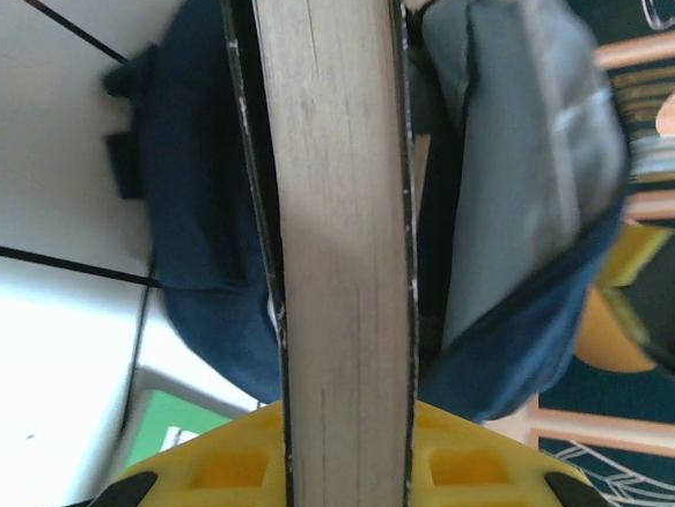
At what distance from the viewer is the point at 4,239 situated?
17.1 cm

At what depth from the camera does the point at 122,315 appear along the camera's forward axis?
0.21 meters

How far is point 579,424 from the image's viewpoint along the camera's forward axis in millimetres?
693

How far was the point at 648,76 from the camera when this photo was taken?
1.860 ft

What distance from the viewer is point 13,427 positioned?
0.17 meters

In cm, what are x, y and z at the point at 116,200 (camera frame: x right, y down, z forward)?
(-10.2, -2.4, 21.1)

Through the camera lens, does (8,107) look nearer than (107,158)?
Yes

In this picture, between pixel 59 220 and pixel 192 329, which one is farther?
pixel 192 329

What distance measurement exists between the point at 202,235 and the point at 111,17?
11.2 cm

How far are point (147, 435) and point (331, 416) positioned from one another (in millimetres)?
183

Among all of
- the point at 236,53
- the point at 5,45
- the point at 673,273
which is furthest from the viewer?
the point at 673,273

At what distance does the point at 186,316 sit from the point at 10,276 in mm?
76

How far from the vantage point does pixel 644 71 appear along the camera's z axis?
55.6 centimetres

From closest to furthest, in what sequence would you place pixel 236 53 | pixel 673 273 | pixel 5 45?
pixel 236 53 < pixel 5 45 < pixel 673 273

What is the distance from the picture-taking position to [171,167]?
199 millimetres

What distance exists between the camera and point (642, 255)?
0.689ft

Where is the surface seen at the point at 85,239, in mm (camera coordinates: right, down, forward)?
(-110, -6, 198)

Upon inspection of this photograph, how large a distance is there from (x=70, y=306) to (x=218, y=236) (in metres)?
0.07

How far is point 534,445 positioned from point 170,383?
2.175 feet

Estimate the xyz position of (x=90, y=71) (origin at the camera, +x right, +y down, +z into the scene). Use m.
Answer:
(-0.109, -0.081, 0.202)

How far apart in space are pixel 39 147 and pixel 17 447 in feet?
0.38

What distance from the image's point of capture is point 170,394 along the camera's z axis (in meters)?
0.22

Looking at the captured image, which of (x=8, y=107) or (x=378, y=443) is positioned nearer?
(x=378, y=443)
